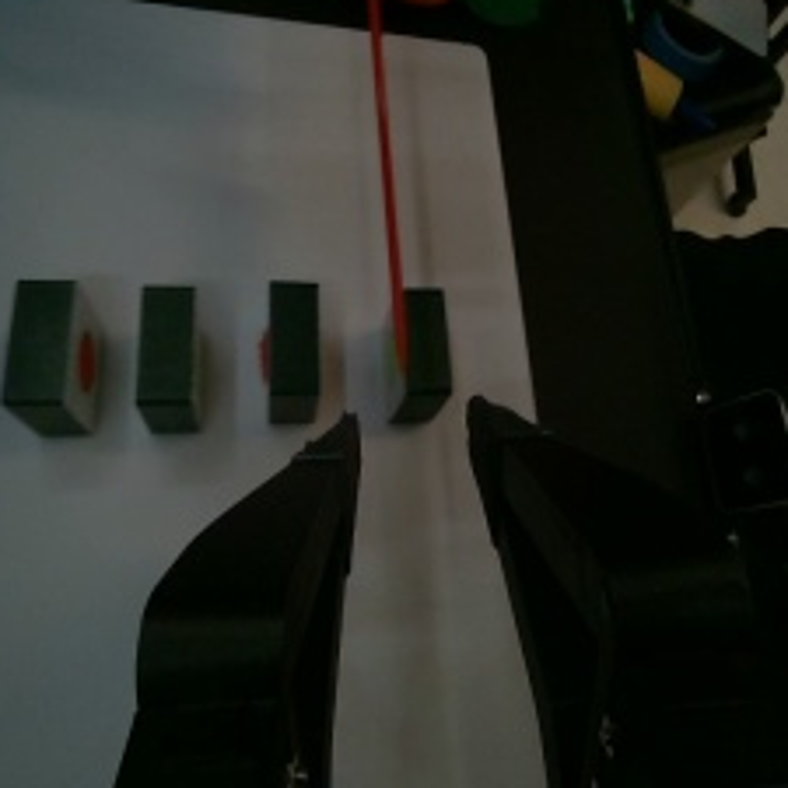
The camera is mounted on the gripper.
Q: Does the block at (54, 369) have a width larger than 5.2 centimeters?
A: No
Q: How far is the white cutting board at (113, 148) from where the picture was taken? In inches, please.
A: 9.4 inches
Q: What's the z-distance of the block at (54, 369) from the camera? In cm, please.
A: 17.8 centimeters
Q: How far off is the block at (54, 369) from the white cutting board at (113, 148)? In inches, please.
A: 3.8 inches
